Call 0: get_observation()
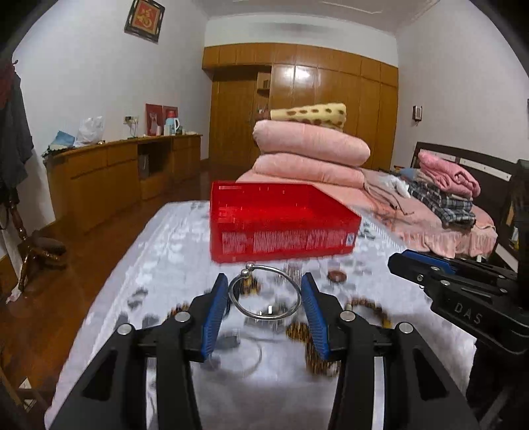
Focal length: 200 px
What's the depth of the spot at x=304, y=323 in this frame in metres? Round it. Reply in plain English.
It's 0.19 m away.
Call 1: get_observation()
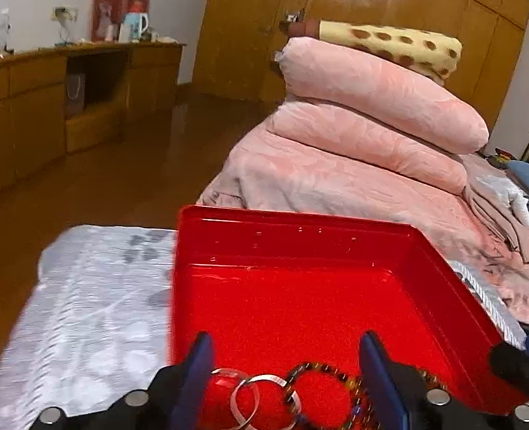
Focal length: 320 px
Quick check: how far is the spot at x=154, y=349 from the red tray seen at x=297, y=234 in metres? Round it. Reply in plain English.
I'd say 0.17 m.
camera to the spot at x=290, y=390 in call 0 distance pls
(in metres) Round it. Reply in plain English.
The spot at x=290, y=390 in call 0 sits about 0.13 m away.
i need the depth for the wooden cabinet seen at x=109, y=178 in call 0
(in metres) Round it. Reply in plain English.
It's about 1.23 m away.
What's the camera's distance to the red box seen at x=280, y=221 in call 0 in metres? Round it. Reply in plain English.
Roughly 0.28 m.
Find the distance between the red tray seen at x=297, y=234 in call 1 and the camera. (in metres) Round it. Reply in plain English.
0.30 m from the camera.
